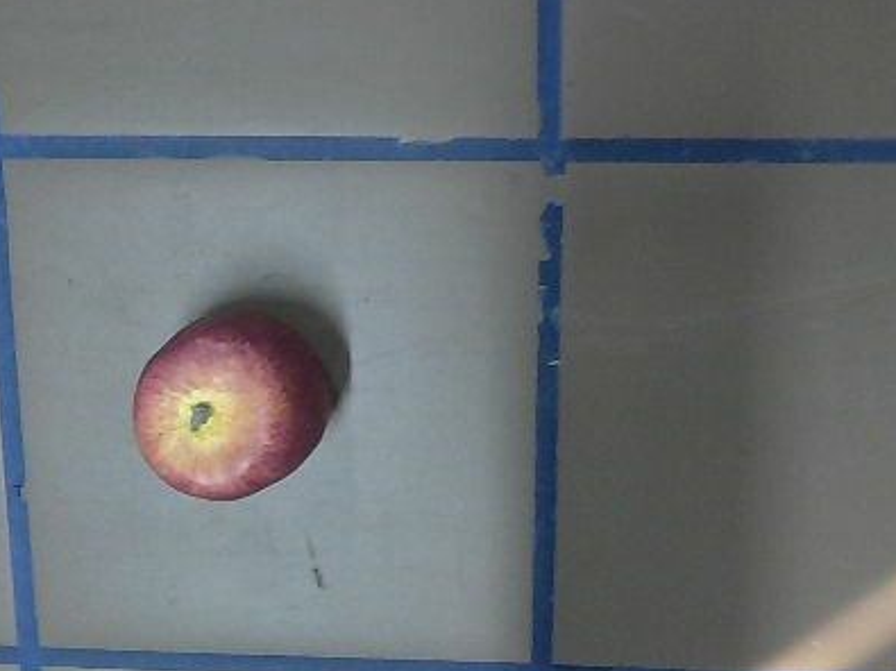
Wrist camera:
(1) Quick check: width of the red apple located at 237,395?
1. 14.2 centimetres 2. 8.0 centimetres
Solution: 2.
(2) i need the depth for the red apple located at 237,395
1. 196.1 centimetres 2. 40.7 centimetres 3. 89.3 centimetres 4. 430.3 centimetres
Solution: 2.
